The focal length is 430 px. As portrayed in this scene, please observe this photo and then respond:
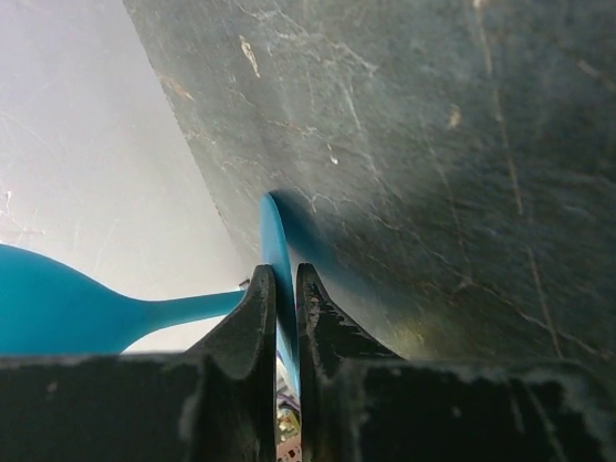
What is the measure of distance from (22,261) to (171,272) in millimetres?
316

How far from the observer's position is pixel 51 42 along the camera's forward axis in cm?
27.0

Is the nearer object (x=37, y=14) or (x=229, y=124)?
(x=229, y=124)

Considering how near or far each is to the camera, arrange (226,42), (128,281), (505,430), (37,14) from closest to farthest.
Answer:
(505,430) < (226,42) < (37,14) < (128,281)

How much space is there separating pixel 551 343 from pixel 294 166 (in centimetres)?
7.6

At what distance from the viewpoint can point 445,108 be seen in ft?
0.181

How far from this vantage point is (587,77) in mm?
38

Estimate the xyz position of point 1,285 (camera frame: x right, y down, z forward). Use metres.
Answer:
(-0.095, 0.017, 0.131)

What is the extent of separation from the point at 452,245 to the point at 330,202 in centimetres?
4.4

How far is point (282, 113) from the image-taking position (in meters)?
0.105

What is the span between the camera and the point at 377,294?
0.116 m

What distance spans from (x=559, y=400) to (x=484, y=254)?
0.035 m

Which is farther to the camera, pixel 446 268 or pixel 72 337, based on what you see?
pixel 72 337

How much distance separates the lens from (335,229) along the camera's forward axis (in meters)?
0.118

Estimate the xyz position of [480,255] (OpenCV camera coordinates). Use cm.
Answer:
(2.6, 0.4, 6.6)

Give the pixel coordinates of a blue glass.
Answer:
(37,305)

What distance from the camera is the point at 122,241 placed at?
390mm

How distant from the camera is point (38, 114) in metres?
0.290
